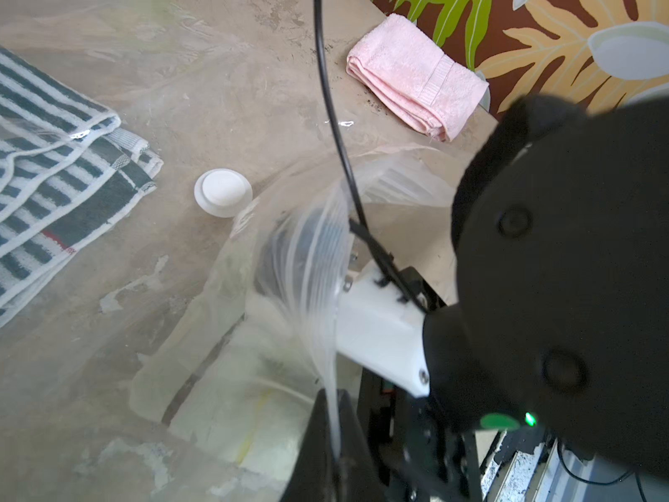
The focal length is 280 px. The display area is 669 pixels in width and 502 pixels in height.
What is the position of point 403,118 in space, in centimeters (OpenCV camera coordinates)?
(10.0, -18.0, 40.2)

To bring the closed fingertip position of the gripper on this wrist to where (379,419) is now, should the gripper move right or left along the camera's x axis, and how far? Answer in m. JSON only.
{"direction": "right", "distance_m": 0.020}

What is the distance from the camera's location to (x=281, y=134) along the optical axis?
13.58 inches

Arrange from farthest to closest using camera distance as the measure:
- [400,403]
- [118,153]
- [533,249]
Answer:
[118,153]
[400,403]
[533,249]

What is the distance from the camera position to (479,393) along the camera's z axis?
0.121m

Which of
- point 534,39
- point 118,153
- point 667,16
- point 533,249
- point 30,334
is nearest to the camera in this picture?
point 533,249

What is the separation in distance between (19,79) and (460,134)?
0.526m

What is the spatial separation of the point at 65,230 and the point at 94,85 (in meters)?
0.168

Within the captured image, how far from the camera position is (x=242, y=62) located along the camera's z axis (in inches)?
14.76

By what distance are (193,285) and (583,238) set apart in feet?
0.877

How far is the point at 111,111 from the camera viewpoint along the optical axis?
0.269 meters

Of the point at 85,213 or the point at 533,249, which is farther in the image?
the point at 85,213

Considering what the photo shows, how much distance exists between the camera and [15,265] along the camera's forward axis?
219 mm

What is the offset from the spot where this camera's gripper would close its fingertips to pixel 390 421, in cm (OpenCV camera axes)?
(2.5, 2.4, 3.3)

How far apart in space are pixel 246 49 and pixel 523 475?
563 millimetres

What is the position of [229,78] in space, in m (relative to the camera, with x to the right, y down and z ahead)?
(-0.135, -0.209, 0.359)

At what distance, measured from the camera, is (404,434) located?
0.116 metres

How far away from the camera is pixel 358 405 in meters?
0.138

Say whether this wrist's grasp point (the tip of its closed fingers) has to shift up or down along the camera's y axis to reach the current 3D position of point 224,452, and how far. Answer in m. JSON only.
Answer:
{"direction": "down", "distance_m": 0.092}

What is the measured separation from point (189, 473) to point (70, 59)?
1.344 ft

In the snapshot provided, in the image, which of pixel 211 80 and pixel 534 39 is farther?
pixel 534 39

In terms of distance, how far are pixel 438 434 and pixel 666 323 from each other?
0.112 meters

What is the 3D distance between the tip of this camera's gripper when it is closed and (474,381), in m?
0.065

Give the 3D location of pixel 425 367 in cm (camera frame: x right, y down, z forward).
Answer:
(4.3, 5.2, 13.4)

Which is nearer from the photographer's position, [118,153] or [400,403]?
[400,403]

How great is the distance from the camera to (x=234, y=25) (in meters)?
0.401

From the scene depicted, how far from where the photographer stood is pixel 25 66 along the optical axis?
26.7cm
